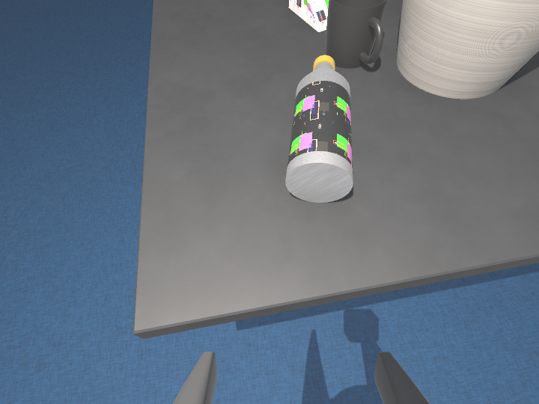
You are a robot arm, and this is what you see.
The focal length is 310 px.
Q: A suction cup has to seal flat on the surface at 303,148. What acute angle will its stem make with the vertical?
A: 33°
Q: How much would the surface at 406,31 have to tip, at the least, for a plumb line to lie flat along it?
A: 11°
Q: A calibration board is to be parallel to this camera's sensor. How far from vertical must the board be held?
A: 57°
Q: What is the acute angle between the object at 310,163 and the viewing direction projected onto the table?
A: 10°
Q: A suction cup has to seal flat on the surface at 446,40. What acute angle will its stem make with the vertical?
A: 79°
